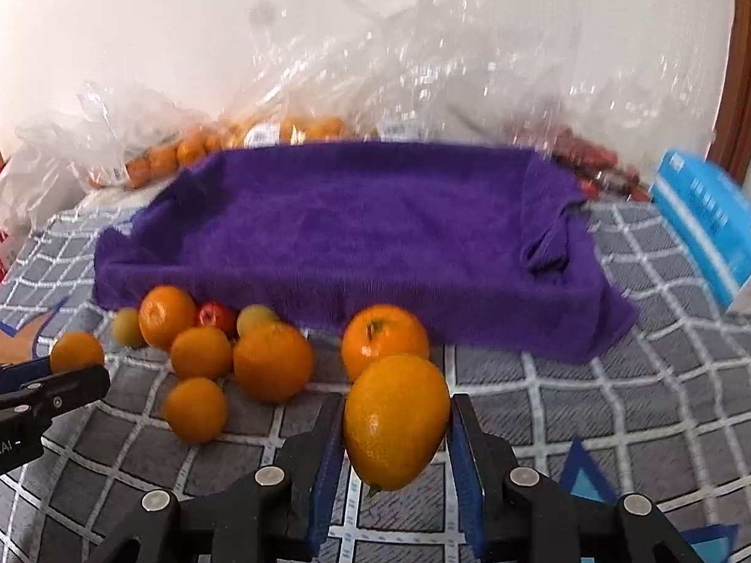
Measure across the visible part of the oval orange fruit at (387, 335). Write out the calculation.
Physical size ~ 4.0 cm
Endpoints: (340, 350), (422, 325)
Size in the image = sqrt((422 - 340)**2 + (350 - 325)**2) = 86 px
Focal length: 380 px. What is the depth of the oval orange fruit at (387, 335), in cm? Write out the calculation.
Depth = focal length * physical size / size in the image = 380 * 4.0 / 86 = 17.7 cm
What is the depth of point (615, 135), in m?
0.358
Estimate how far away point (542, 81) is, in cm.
28.1
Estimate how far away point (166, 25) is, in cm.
36.4
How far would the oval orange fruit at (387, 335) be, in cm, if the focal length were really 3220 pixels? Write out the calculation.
Depth = focal length * physical size / size in the image = 3220 * 4.0 / 86 = 149.8 cm
